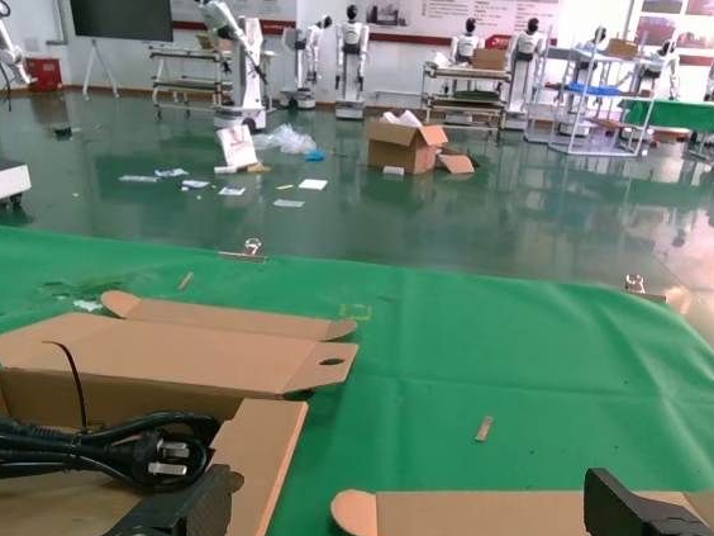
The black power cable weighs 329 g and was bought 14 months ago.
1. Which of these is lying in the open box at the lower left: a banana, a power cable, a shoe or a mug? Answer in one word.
Cable
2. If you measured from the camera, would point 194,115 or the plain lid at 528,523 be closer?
plain lid at 528,523
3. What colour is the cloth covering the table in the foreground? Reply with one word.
Green
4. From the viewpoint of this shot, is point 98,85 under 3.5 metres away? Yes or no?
no
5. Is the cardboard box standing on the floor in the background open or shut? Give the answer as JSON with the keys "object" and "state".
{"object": "cardboard box on the floor", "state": "open"}
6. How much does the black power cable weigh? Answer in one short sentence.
The black power cable weighs 329 g.
